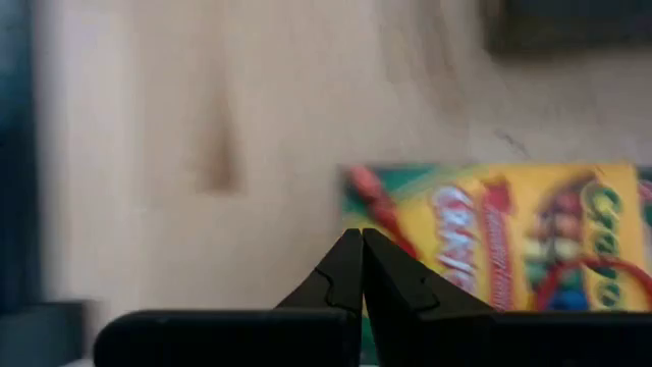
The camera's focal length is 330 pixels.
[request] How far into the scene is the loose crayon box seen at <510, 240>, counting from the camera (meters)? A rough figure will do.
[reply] 0.12 meters
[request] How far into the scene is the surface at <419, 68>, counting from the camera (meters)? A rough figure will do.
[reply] 0.14 meters
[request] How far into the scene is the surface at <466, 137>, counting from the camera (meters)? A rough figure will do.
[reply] 0.13 meters
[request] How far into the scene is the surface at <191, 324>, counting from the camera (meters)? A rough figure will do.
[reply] 0.03 meters
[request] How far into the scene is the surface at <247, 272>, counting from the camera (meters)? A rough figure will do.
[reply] 0.14 meters
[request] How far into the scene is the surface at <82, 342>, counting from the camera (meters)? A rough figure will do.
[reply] 0.14 meters
